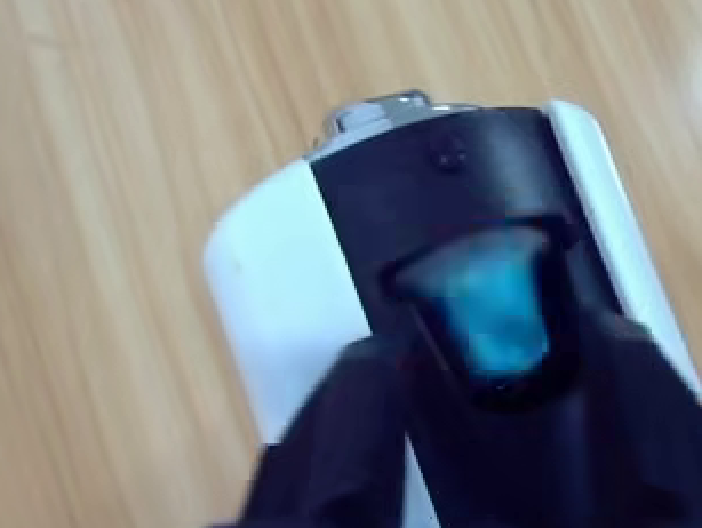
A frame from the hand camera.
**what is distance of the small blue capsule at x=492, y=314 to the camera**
approximately 11 centimeters

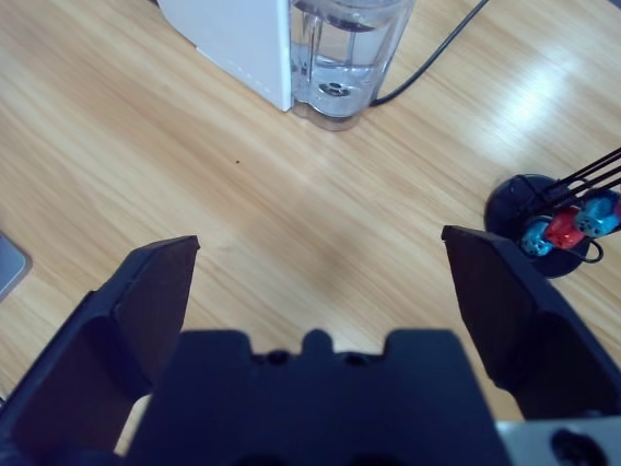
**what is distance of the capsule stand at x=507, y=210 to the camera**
approximately 33 centimeters

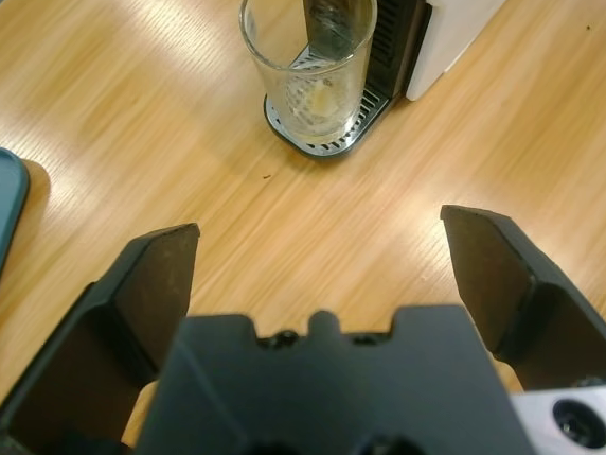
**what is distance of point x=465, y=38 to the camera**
approximately 25 centimeters

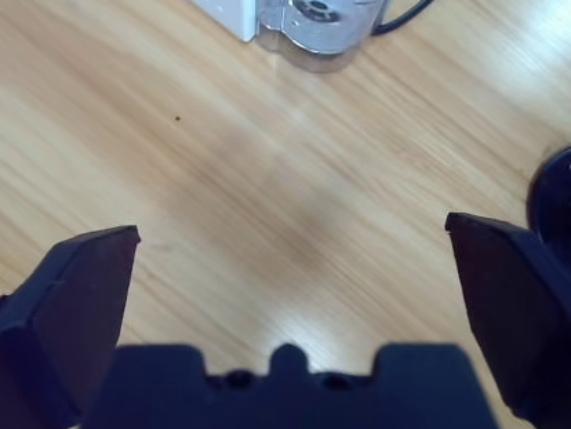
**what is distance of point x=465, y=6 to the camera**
approximately 33 centimeters

